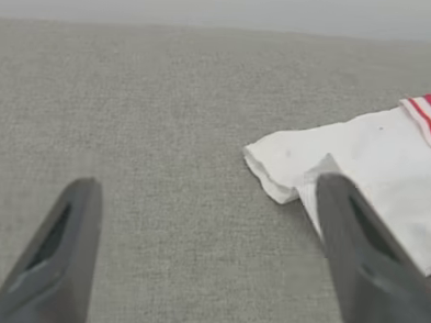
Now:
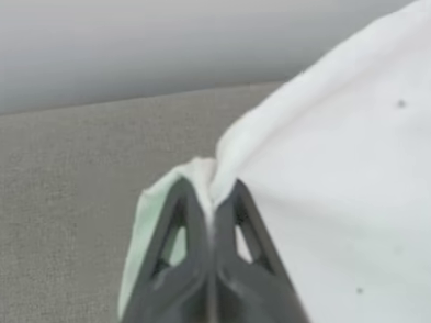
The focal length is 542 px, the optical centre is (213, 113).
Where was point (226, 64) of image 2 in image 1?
[260, 26]
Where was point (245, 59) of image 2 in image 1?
[278, 23]
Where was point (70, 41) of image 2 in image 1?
out of view
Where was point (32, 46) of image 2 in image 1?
out of view
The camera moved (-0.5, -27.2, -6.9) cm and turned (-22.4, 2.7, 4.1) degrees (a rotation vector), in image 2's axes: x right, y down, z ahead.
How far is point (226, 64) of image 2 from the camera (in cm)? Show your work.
In image 1: (260, 26)
Lens distortion: small
Corrected for the turn = (260, 26) rotated by (22.4, -2.7, -4.1) degrees = (224, -221)
Parallax in y = -221 − 64 = -285 px
Pixels from centre = -221 − 113 = -334 px
Depth = (focal length × move down − pixels from centre × move ahead) / parallax = (542 × (-27.2) − (-334) × (-6.9)) / (-285) = (-14742.4 − 2304.6) / (-285) = -17047 / (-285) = 59.8 cm
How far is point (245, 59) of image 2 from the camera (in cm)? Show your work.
In image 1: (278, 23)
Lens distortion: small
Corrected for the turn = (278, 23) rotated by (22.4, -2.7, -4.1) degrees = (244, -227)
Parallax in y = -227 − 59 = -286 px
Pixels from centre = -227 − 113 = -340 px
Depth = (focal length × move down − pixels from centre × move ahead) / parallax = (542 × (-27.2) − (-340) × (-6.9)) / (-286) = (-14742.4 − 2346) / (-286) = -17088.4 / (-286) = 59.7 cm
